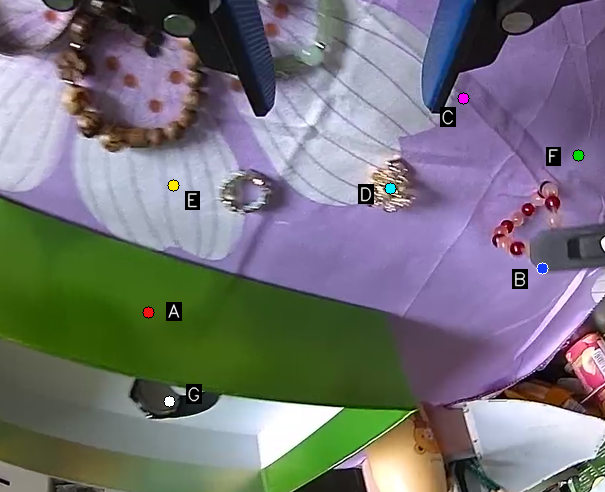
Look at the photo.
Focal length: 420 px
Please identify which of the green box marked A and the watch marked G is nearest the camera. the green box
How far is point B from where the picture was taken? 6.5 inches
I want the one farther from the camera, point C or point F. point F
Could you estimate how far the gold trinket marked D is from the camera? 7.4 inches
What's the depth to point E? 7.2 inches
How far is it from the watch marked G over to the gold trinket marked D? 8.4 inches
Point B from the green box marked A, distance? 6.9 inches
